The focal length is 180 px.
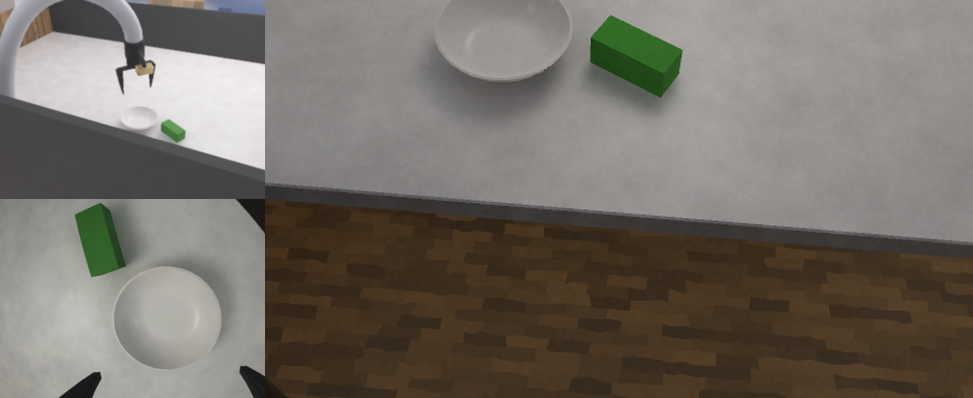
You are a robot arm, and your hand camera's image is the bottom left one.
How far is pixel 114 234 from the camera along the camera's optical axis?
240 mm

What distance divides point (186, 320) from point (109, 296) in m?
0.116

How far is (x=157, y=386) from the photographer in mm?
282

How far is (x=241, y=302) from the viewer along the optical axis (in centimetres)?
22.9

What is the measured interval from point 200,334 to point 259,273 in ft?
0.408

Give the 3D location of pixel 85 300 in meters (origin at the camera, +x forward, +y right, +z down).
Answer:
(0.278, -0.073, 0.003)

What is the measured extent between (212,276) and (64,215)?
24.0 centimetres

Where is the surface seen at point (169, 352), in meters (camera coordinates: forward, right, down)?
(0.252, 0.052, 0.078)

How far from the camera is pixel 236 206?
8.07 inches

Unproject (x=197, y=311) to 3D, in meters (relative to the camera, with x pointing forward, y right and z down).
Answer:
(0.238, 0.088, 0.018)

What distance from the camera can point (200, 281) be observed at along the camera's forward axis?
20.6 cm

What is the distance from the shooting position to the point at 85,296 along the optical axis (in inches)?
10.88

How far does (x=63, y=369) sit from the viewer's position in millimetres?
317

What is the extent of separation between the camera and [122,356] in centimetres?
28.4

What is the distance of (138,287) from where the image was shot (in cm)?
23.9
